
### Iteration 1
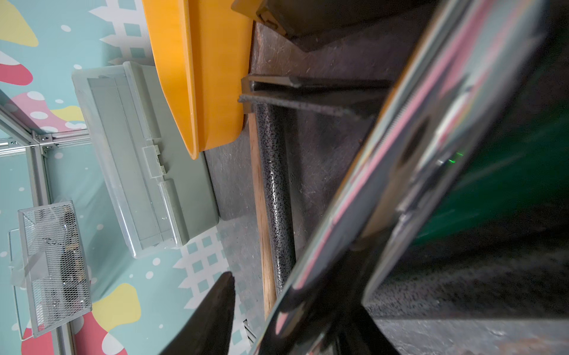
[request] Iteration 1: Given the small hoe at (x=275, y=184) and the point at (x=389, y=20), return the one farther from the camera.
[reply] the small hoe at (x=275, y=184)
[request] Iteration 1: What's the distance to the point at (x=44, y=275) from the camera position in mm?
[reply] approx. 426 millimetres

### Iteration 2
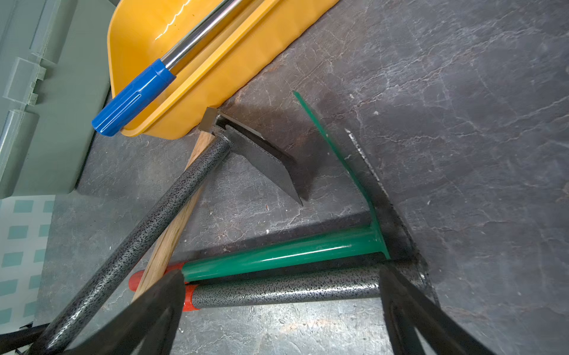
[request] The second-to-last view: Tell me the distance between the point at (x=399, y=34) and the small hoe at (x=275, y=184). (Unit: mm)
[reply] approx. 118 millimetres

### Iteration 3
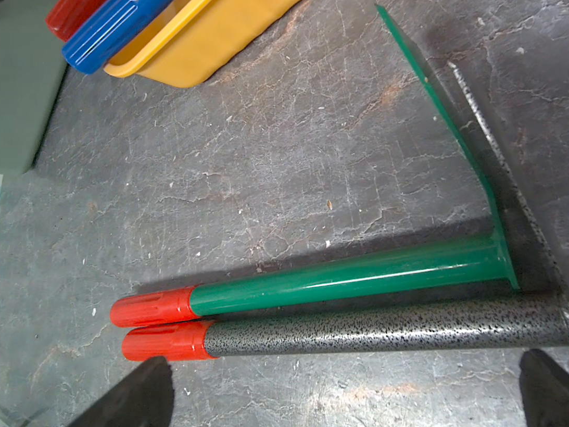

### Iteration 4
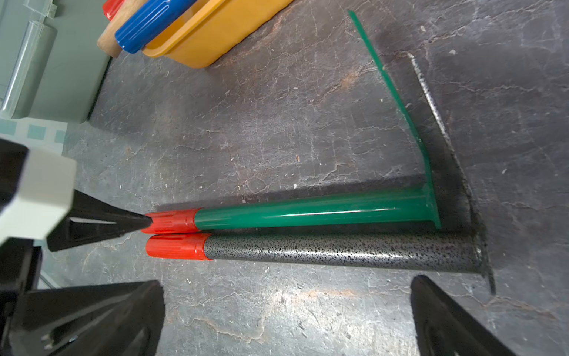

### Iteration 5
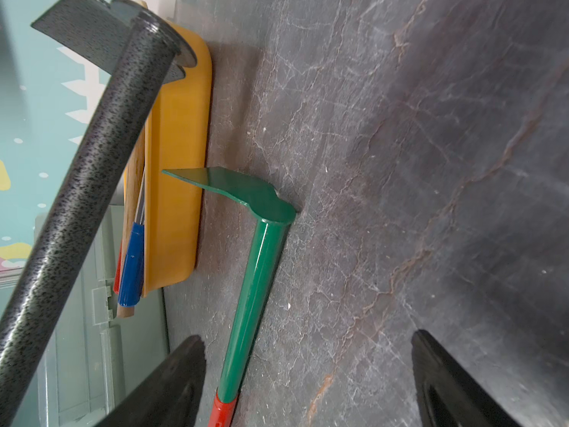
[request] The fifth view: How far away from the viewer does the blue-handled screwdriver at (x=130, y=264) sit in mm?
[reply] approx. 366 millimetres
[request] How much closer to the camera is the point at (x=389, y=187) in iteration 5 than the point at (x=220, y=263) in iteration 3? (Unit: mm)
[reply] 176 millimetres
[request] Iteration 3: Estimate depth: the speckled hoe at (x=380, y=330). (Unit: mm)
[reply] approx. 182 millimetres
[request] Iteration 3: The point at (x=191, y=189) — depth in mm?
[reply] approx. 340 millimetres
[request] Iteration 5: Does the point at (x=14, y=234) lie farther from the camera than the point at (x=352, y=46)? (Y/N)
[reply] Y
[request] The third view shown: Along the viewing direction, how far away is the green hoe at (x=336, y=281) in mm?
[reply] approx. 209 millimetres
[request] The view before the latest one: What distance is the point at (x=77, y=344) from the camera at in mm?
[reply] approx. 68 millimetres
